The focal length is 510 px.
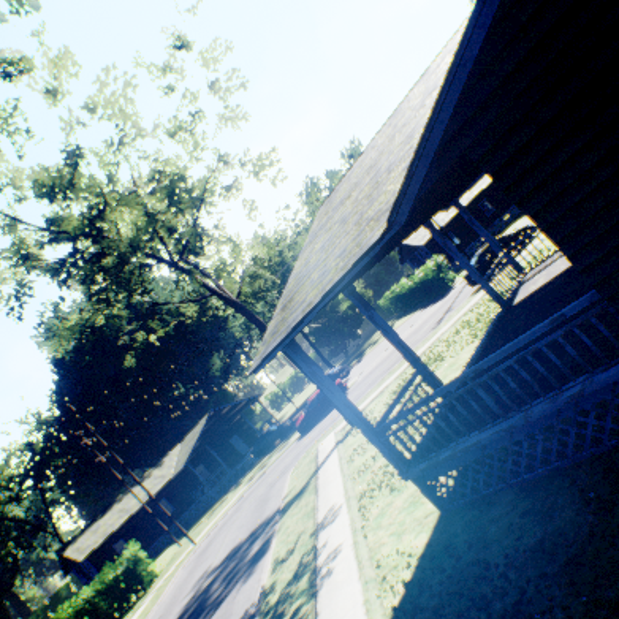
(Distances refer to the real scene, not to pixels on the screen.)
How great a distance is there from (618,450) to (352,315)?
66.5 meters

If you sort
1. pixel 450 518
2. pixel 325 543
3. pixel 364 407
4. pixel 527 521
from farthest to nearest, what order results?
pixel 364 407
pixel 325 543
pixel 450 518
pixel 527 521

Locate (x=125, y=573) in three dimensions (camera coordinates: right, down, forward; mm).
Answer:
(-11803, 17088, 32738)

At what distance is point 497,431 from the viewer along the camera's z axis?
778 centimetres

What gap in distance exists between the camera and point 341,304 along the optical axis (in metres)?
74.3

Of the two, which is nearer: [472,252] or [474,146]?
[474,146]

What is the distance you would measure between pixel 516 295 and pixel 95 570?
147ft

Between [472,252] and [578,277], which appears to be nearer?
[578,277]

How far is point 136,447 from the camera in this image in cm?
6247

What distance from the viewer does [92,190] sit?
21076 mm

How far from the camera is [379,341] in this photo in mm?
55112

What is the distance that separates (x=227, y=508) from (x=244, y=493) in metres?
1.57

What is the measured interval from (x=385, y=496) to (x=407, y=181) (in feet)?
29.7

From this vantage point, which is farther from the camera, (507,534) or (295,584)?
(295,584)

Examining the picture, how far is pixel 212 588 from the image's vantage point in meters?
19.0

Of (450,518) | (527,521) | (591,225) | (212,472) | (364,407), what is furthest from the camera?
(212,472)

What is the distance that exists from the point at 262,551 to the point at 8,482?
1911 inches

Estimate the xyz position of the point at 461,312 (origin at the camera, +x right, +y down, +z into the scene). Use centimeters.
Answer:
(822, 18, 2698)

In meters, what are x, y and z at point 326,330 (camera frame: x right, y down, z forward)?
(2.67, 3.03, 73.83)

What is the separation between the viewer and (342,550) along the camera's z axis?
458 inches

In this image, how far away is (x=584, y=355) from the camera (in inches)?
307

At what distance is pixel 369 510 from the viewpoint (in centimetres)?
1275

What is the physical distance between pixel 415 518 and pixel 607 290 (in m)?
6.28
